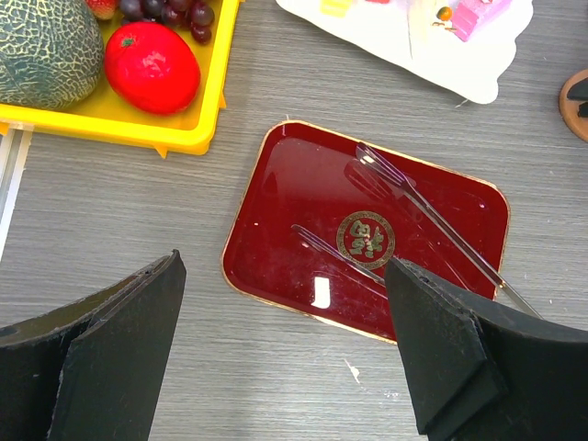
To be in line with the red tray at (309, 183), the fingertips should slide 0.7in to the right.
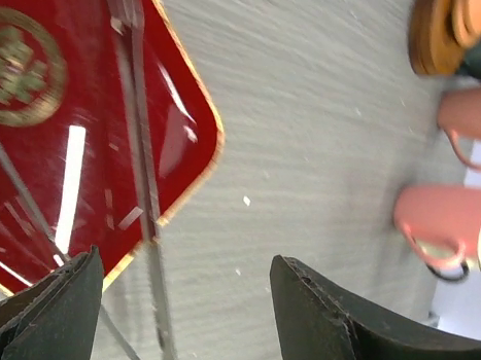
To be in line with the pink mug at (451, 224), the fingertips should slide 11.5in to the right.
